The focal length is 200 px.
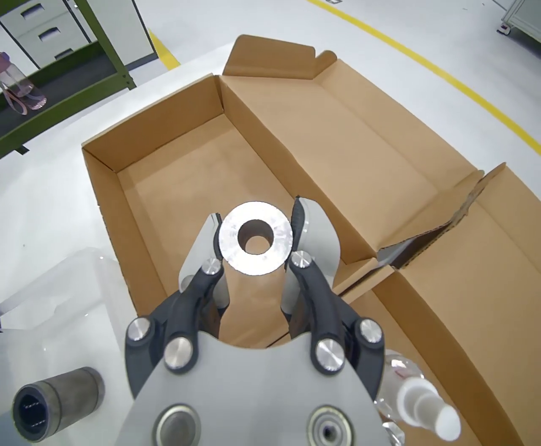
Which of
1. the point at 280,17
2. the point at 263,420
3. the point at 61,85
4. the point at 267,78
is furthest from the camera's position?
the point at 280,17

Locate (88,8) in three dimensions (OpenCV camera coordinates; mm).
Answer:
(-519, -618, 531)

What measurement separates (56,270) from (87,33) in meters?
1.956

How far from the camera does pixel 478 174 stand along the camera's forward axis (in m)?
0.252

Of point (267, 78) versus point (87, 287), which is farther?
point (267, 78)

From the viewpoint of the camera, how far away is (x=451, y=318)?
155 millimetres

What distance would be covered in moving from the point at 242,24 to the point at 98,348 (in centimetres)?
217.1

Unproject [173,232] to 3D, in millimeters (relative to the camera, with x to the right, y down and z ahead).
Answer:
(-119, 26, 273)

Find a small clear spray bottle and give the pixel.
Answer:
[416, 398]

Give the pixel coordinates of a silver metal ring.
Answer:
(256, 237)

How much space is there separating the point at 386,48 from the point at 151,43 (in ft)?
5.658

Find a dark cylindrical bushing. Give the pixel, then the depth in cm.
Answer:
[57,404], 15.8 cm

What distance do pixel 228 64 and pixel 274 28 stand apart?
5.788ft

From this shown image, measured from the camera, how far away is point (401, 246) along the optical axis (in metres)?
0.169

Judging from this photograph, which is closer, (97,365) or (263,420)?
(263,420)

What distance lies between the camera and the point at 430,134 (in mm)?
300

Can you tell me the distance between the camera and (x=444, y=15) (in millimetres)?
1586

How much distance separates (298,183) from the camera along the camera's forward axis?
24.2 centimetres

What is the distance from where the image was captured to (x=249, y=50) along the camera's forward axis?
0.279m

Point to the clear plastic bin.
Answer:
[50,291]

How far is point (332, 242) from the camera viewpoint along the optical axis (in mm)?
97
